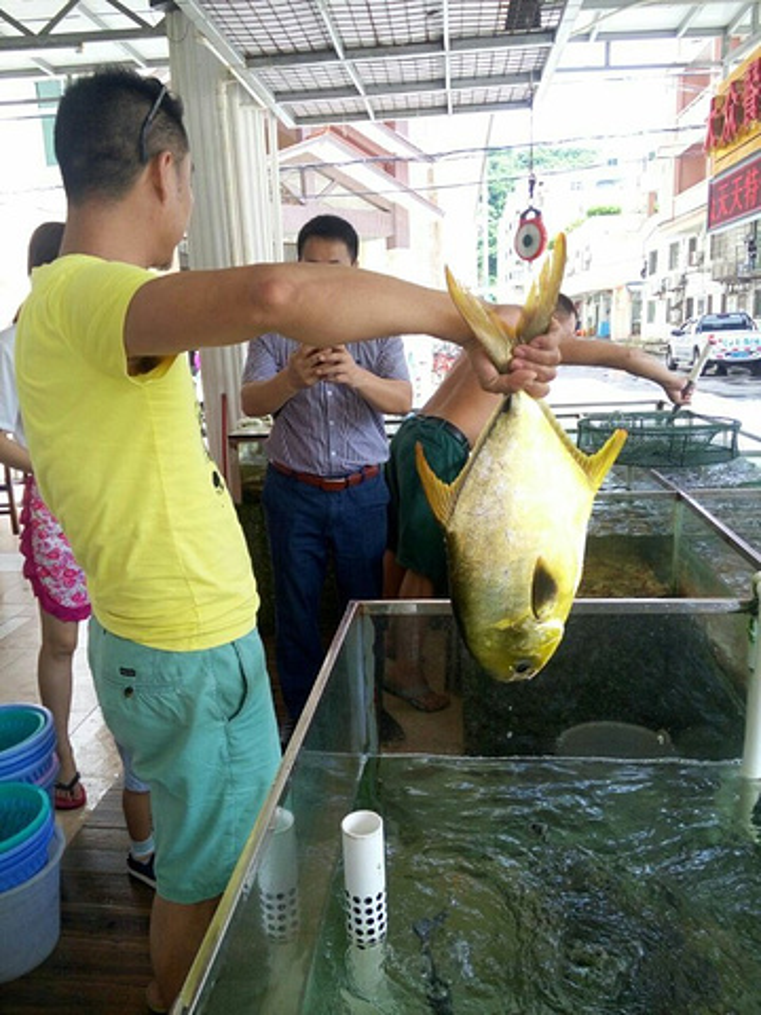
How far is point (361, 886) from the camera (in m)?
1.430
